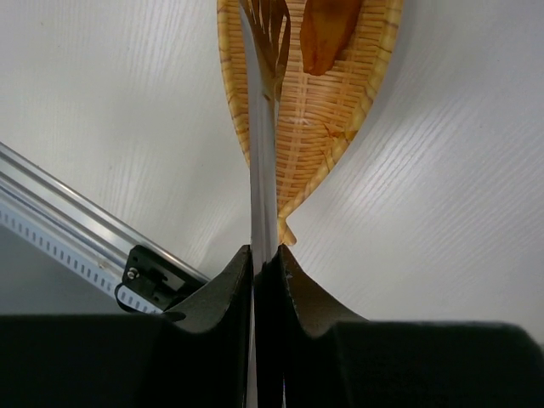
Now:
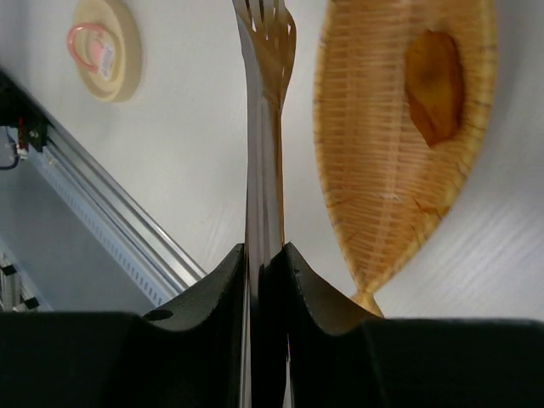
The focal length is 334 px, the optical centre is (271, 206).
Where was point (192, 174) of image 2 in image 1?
[88, 113]
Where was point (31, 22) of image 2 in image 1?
out of view
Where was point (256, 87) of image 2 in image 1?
moved
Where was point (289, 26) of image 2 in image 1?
moved
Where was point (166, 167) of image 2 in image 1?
[51, 107]
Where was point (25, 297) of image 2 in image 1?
out of view
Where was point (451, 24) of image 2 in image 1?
out of view
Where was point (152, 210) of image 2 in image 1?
[45, 162]
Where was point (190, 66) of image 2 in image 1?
out of view
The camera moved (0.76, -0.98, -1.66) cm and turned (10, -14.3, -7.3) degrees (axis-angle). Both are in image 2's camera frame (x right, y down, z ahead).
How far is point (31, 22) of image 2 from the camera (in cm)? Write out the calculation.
Match in image 1: out of view, so can't triangulate
Depth by eye ~ 49.1 cm
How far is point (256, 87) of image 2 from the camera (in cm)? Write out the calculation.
Match in image 1: it moved, so can't triangulate
Depth by eye ~ 12.9 cm
